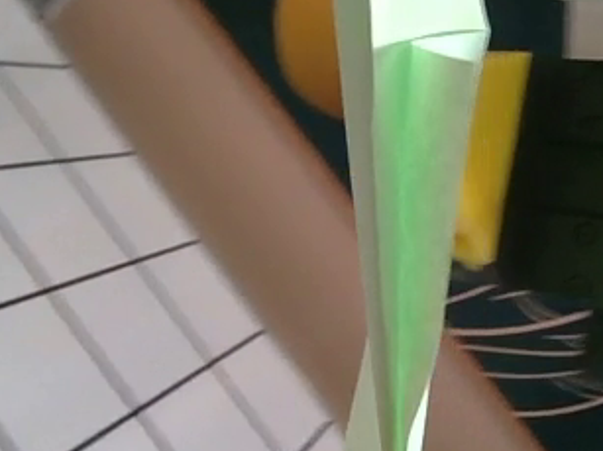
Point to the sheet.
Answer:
(409,155)

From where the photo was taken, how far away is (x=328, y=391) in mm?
720

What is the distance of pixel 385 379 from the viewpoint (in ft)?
0.264

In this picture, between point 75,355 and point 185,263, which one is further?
point 185,263

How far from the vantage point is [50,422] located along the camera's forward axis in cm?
46.8

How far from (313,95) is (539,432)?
38.5cm

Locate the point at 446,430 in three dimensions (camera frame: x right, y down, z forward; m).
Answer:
(0.141, 0.199, 0.740)

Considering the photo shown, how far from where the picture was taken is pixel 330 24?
735 mm

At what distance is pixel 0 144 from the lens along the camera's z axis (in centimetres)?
59.8

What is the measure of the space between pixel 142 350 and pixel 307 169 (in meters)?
0.267

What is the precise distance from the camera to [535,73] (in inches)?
8.22

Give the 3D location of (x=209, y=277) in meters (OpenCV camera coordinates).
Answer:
(-0.079, 0.046, 0.691)

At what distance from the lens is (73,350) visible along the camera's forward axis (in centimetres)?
51.8

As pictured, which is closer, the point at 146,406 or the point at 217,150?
the point at 146,406

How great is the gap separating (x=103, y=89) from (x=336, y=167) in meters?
0.265

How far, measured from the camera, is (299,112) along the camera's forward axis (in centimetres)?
75.6

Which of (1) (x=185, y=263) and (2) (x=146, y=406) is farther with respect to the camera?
(1) (x=185, y=263)

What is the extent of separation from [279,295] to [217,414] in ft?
0.669
